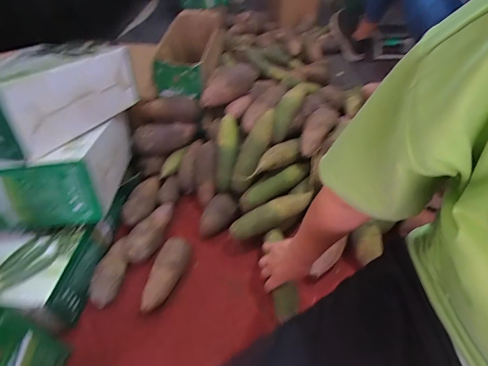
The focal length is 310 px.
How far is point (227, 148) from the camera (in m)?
0.743
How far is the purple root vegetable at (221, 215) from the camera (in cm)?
77.6
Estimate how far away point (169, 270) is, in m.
0.635
